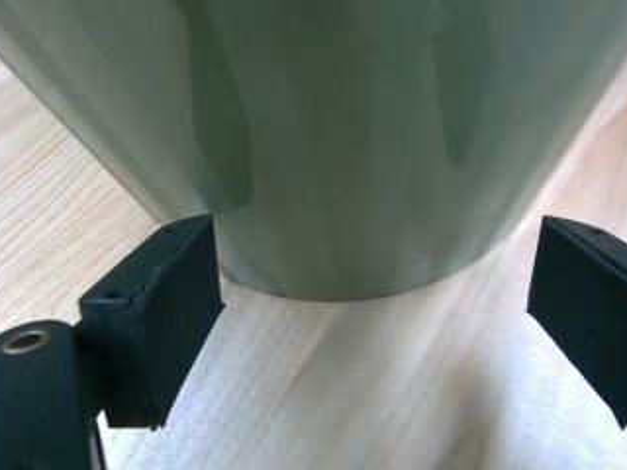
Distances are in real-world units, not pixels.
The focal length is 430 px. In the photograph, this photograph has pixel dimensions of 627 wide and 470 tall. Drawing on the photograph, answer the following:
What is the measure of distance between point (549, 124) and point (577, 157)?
81mm

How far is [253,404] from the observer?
0.122 meters

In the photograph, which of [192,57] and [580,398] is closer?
[192,57]

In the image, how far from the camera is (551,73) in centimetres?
7.5

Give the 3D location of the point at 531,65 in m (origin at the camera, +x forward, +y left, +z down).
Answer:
(0.071, -0.038, -0.029)

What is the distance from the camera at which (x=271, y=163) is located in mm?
82

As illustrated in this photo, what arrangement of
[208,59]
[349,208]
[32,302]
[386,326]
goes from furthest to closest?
[32,302], [386,326], [349,208], [208,59]

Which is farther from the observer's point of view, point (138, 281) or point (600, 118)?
point (600, 118)

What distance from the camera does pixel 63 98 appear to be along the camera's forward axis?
8.3 centimetres

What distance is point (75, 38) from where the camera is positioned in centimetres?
6.7

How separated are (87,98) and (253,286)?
76 millimetres

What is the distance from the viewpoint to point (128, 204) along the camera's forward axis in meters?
0.172

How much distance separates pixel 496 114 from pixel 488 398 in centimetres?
7.8

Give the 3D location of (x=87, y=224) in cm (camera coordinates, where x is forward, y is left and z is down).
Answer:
(16.9, 8.7, -0.4)

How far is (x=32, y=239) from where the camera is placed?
16.8cm

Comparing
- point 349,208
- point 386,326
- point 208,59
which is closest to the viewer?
point 208,59

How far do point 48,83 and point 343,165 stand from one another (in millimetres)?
56

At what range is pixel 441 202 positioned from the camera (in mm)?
97

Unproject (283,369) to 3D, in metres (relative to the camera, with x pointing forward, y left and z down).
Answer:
(0.127, 0.009, 0.040)

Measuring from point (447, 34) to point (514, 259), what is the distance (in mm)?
96

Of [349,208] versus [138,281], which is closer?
[138,281]

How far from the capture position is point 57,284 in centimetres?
15.5
